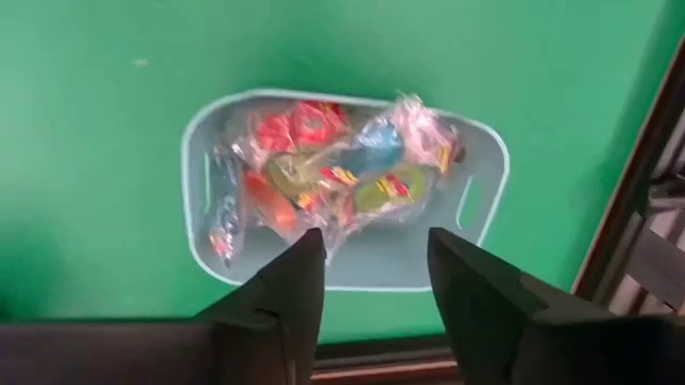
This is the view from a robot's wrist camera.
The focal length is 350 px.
Measured from the camera, point (106, 178) is 8.4 in away.
Of point (542, 120) and point (314, 167), the one nearer the lens is point (314, 167).
Looking at point (157, 306) and point (664, 46), the one further back is point (157, 306).
Relative to the camera, point (186, 65) sits at a depth of 7.4 in.
Along the camera's viewing axis, point (625, 106) is 9.0 in out.
The vector from point (157, 306) to point (664, 46) has a length of 15.2 in.
Straight-line distance, point (542, 120) to point (186, 65): 8.7 in.
